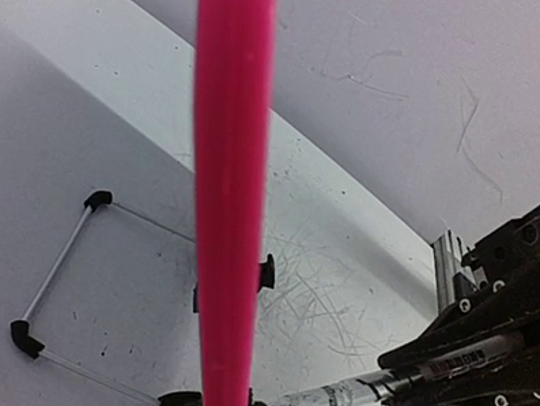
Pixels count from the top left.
Q: how far is the spot at (493, 14) from the pink strip seen at (234, 136) in real life
Answer in m. Just the number.
A: 0.667
Q: Estimate how far from the lens the pink strip seen at (234, 136) is. Answer in m. Just the number.
A: 0.040
Q: What's nearer the camera in this picture, the spot at (342, 333) or the spot at (463, 187)?
A: spot at (342, 333)
